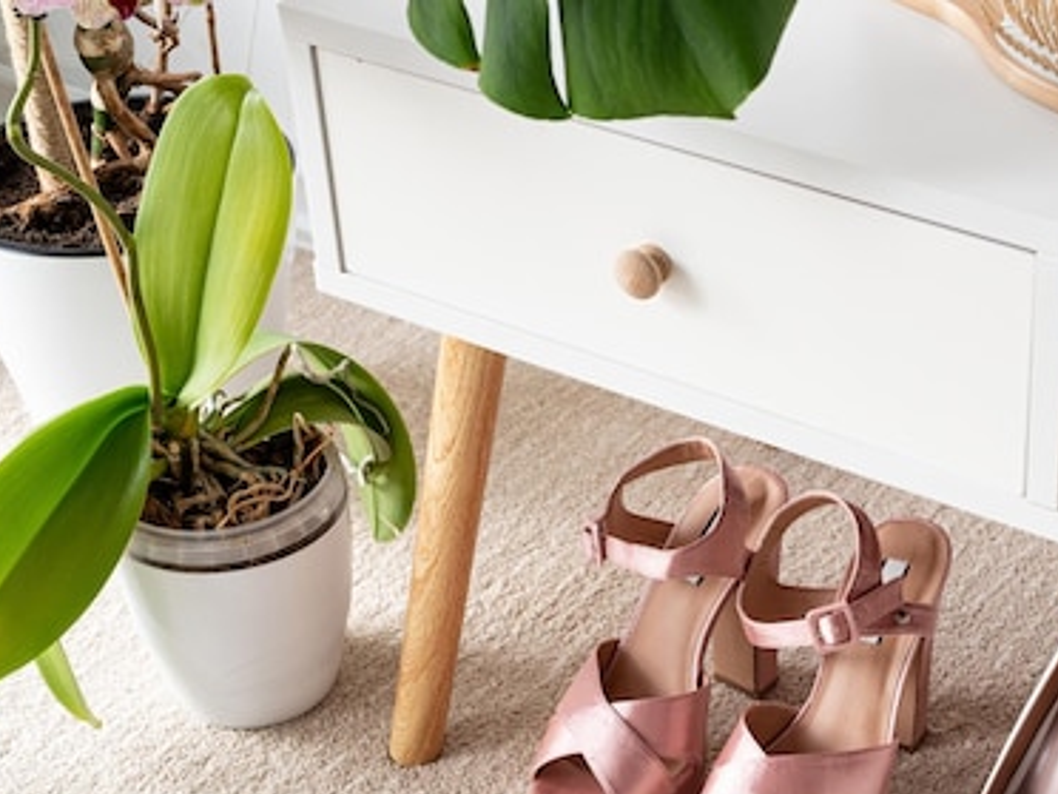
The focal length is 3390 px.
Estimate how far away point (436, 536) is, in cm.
163.1
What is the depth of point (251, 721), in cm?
172.4
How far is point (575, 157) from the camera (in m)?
1.443
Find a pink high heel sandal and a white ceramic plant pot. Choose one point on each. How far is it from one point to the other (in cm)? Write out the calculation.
Pink high heel sandal: pixel (840, 729), depth ~ 165.0 cm
White ceramic plant pot: pixel (248, 607), depth ~ 166.1 cm
Gap in the image plane ~ 29.6 cm
Depth gap = 166.1 - 165.0 = 1.1 cm
Distance = sqrt(gap in the image plane**2 + depth gap**2) = sqrt(29.6**2 + 1.1**2) = 29.6 cm
